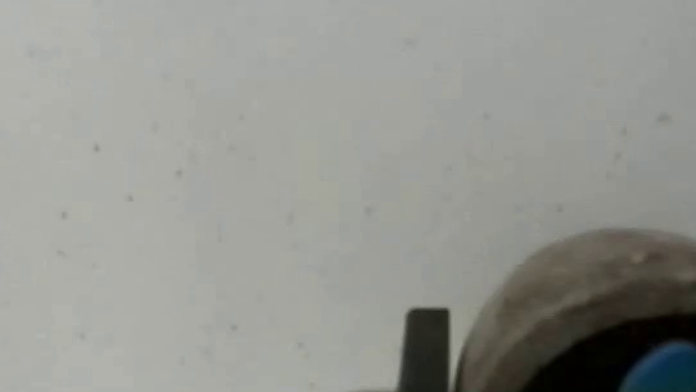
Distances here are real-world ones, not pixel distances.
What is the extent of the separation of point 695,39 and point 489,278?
6.3 cm

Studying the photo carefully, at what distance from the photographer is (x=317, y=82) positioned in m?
0.19

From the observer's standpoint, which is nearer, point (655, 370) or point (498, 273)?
point (655, 370)

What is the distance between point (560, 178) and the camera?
7.43 inches

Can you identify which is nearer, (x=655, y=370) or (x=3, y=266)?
(x=655, y=370)

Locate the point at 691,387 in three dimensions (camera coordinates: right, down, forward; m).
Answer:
(0.046, 0.025, 0.120)

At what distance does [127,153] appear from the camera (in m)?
0.20

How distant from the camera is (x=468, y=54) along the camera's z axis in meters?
0.19

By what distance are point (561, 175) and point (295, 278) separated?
0.192ft

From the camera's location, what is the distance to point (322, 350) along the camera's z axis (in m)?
0.20

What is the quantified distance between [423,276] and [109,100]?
0.07m

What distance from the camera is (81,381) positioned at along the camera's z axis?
0.669ft

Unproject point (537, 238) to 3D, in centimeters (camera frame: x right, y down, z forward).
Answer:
(3.9, 0.9, 19.1)

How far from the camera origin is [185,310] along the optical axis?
0.20 meters

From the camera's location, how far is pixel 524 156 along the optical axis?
0.620 ft

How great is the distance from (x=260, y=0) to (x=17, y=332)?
8.5 centimetres

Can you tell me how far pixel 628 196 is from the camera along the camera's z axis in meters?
0.19

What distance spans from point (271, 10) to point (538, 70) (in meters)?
0.05

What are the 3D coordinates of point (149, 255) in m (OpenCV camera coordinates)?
(-0.040, 0.012, 0.199)

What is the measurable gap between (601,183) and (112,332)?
0.11 m
